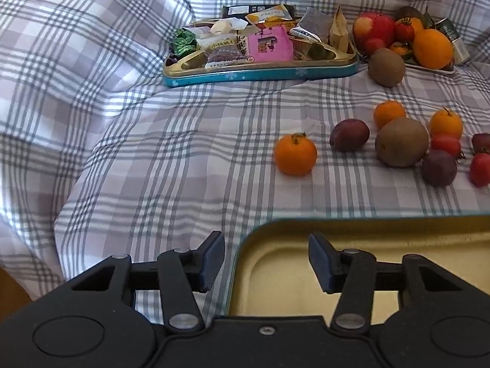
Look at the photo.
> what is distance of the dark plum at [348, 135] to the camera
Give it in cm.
28.6 cm
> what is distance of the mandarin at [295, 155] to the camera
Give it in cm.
26.9 cm
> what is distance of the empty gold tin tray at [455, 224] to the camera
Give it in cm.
21.2 cm
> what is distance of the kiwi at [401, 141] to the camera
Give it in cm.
25.8 cm
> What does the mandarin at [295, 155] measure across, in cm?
4.3 cm
